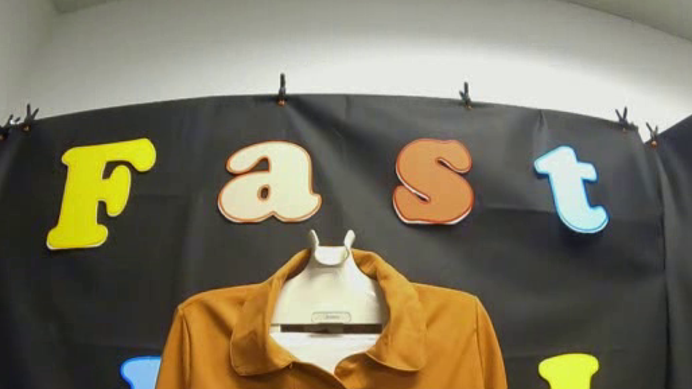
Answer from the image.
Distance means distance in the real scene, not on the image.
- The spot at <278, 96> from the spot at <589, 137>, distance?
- 0.911m.
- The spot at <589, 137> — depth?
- 1.196m.
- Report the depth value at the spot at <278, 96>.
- 1.161m.
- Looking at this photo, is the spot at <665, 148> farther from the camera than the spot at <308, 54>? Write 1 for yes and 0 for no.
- 0
